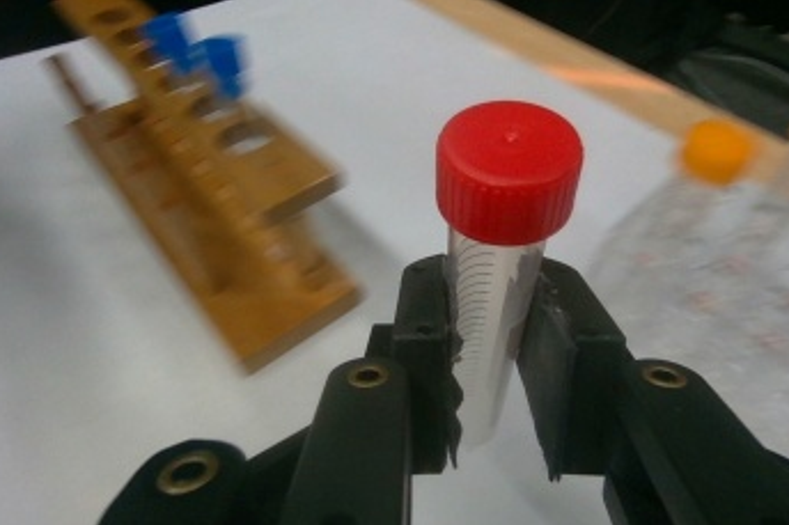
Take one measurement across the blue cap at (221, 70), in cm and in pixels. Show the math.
Physical size ≈ 2.0 cm
Opposite edges: (221, 37), (221, 92)
Size in pixels = 92 − 37 = 55 px
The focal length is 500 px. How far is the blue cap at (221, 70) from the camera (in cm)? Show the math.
Distance = focal length × physical size / size in pixels = 500 × 2.0 / 55 = 18.2 cm
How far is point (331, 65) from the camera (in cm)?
41.5
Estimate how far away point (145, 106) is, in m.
0.34
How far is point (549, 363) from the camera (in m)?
0.08
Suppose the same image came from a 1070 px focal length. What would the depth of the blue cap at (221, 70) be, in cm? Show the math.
Distance = focal length × physical size / size in pixels = 1070 × 2.0 / 55 = 38.9 cm
